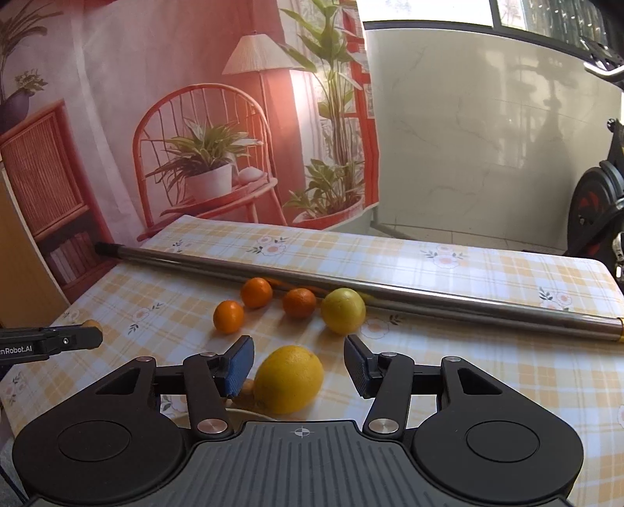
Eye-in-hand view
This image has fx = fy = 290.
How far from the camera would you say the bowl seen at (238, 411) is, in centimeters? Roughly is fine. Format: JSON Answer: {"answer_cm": 21}
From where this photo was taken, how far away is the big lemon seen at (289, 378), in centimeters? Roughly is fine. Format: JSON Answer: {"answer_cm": 22}
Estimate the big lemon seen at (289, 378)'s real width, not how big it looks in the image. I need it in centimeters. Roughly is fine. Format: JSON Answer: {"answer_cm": 5}
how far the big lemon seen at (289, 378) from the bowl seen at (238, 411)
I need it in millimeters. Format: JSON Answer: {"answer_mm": 51}
